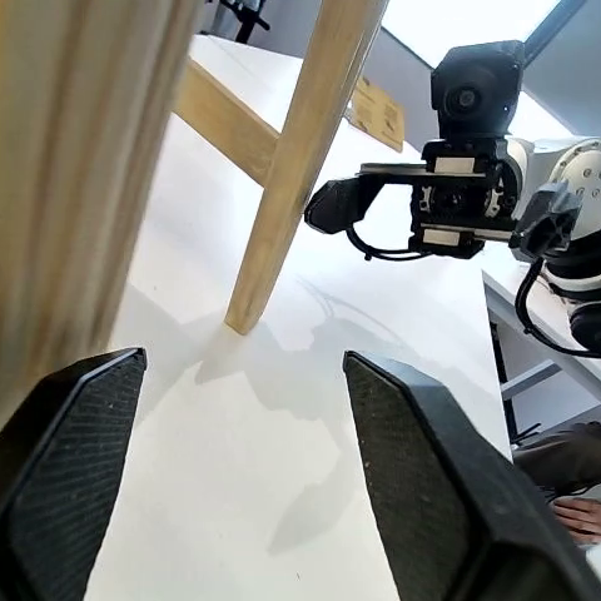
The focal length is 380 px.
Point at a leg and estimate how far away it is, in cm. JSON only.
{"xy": [347, 25], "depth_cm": 15.3}
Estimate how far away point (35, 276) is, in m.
0.076
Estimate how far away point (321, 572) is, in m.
0.194
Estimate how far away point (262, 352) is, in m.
0.276
